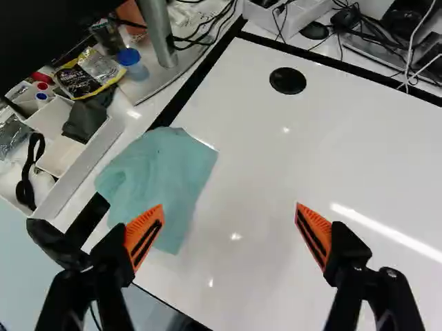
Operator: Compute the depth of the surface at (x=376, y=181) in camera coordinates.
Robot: Approximately 0.295 m
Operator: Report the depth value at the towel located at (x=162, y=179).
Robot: Approximately 0.243 m
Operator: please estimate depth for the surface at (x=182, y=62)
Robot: Approximately 0.460 m
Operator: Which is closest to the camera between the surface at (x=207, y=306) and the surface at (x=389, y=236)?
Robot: The surface at (x=207, y=306)
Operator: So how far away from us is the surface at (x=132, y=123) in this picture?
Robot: Approximately 0.394 m
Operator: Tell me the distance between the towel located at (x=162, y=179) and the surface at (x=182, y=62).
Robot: Approximately 0.388 m
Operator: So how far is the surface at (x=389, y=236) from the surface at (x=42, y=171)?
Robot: Approximately 0.661 m
